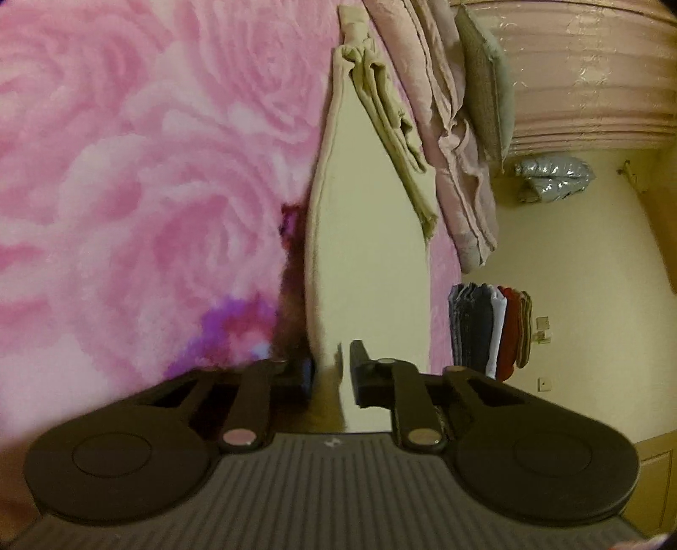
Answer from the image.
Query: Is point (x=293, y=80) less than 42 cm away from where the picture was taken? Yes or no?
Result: yes
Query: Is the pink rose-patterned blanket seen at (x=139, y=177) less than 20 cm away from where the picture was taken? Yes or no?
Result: yes
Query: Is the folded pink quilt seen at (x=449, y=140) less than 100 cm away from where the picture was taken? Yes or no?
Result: yes
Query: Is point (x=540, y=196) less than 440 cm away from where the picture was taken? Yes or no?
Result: yes
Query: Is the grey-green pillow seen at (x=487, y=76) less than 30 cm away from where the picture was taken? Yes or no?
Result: no
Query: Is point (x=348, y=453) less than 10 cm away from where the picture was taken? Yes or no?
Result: yes
